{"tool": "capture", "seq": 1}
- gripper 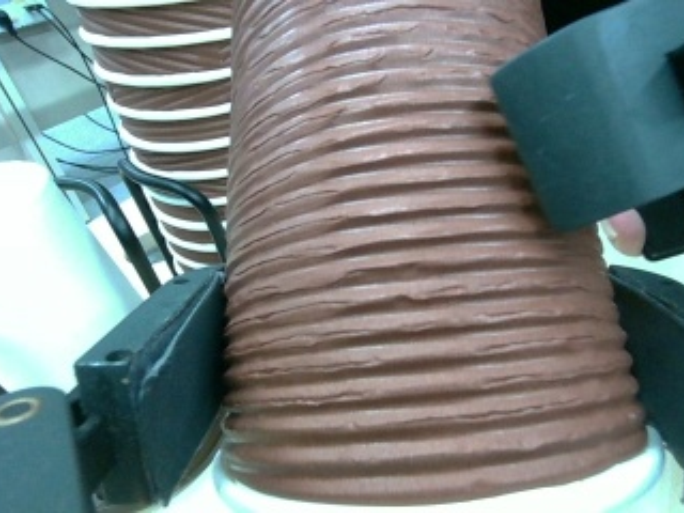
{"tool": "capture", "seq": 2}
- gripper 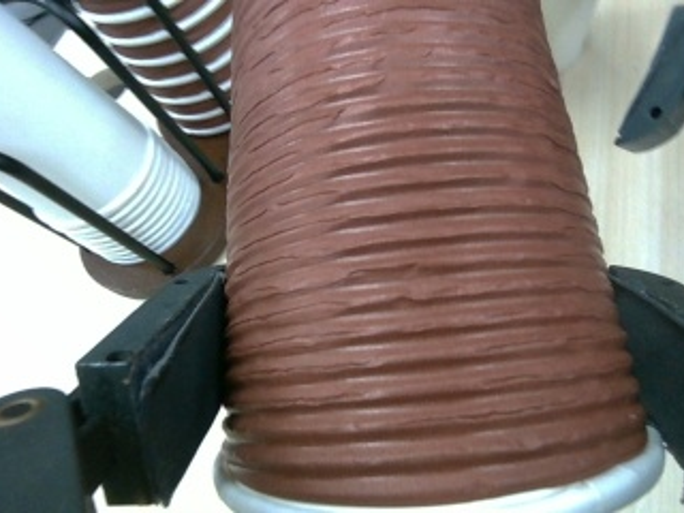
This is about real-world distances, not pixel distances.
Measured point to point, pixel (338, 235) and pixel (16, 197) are 238 mm apart.
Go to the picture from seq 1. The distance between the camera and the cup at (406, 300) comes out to 60 mm.
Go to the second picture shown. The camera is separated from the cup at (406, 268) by 62 mm.
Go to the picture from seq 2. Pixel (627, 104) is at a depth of 250 mm.
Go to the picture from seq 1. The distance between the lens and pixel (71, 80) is 1376 mm.
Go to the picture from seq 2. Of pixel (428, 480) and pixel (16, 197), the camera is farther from pixel (16, 197).
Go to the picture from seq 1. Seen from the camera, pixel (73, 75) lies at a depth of 1375 mm.
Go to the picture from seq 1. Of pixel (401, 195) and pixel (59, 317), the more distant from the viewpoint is pixel (59, 317).
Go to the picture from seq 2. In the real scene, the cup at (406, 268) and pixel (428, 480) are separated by 26 mm, point to point.
